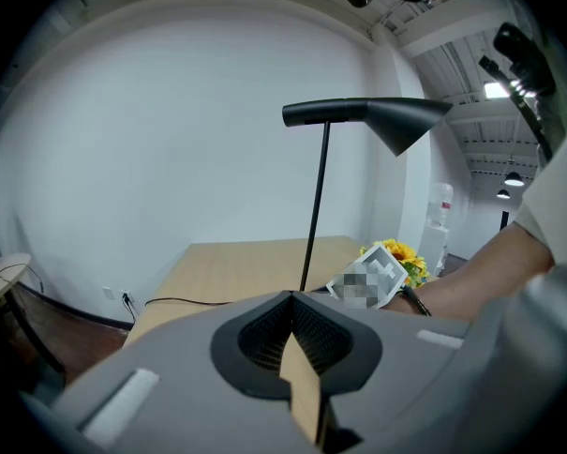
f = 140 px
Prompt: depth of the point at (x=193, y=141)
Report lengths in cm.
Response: ~55.6 cm.

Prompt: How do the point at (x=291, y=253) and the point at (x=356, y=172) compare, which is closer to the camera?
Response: The point at (x=291, y=253).

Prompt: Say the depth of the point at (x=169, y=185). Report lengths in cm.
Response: ~57.2 cm.

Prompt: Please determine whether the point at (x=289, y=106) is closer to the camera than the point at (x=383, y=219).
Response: Yes.

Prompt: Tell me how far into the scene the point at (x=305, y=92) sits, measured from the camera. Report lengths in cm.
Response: ~63.9 cm.

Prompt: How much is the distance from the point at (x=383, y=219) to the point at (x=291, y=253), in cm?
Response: ~79.3 cm.

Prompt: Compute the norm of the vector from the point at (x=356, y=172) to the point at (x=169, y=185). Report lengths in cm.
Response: ~113.1 cm.

